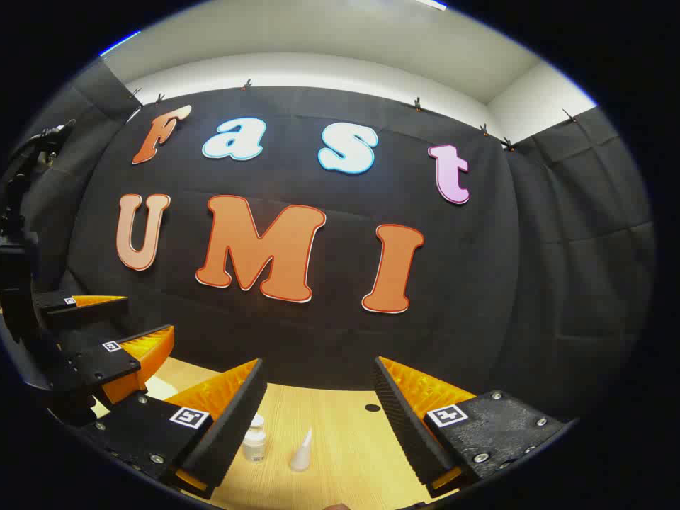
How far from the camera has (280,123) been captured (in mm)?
656

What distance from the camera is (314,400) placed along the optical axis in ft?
1.901

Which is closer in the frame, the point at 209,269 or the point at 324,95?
the point at 209,269

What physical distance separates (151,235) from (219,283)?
31.4cm

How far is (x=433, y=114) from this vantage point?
0.752 m

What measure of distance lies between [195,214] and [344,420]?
826 mm

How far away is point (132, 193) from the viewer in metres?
0.538

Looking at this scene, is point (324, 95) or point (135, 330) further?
point (324, 95)

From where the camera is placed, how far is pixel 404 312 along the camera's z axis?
65.9cm

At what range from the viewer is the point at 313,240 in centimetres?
61.7

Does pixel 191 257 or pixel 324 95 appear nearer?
pixel 191 257

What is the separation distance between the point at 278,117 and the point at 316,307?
751 millimetres

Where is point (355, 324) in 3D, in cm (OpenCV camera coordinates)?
(5.0, 23.0, 63.9)

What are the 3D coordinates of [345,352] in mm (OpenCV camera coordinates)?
(23, 341, 643)

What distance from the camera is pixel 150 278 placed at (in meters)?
0.536

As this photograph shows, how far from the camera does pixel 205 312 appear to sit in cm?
57.3

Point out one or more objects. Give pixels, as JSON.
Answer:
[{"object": "small white jar", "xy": [254, 439]}, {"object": "table", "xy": [349, 439]}, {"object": "white tube", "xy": [301, 451]}]

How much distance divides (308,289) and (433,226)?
451 mm
